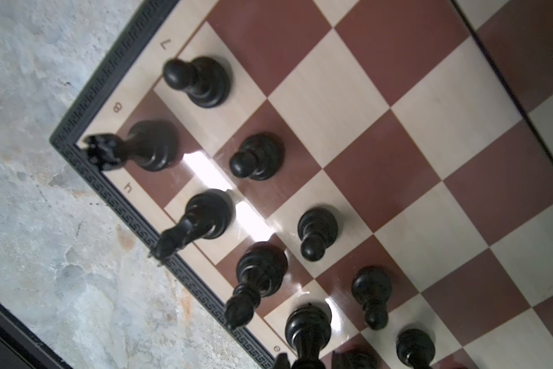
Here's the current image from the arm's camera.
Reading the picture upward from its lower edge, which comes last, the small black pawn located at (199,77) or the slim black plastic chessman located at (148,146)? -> the small black pawn
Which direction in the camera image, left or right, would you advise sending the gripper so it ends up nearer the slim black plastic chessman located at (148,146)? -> left
